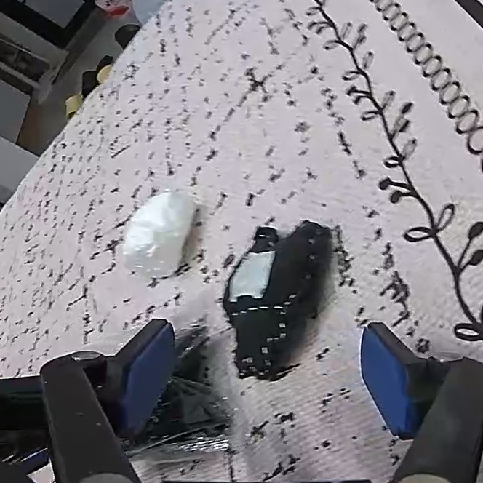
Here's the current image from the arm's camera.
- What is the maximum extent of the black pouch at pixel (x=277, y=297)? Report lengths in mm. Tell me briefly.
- I'd put the black pouch at pixel (x=277, y=297) at 67 mm.
